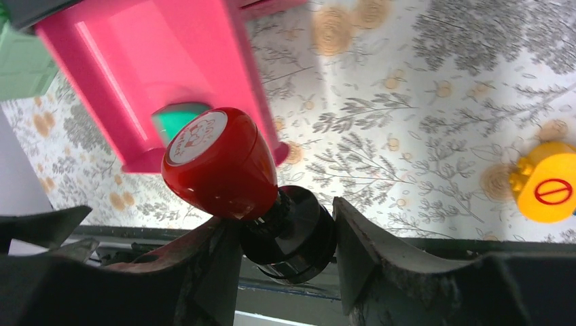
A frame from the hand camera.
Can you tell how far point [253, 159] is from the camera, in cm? About 10.0 cm.
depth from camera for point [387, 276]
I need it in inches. About 2.4 in.
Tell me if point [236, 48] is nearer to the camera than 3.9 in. No.
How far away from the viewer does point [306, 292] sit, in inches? About 17.1 in.
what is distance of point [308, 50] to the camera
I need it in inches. About 12.1 in.
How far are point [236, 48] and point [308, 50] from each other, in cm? About 14.9 cm.
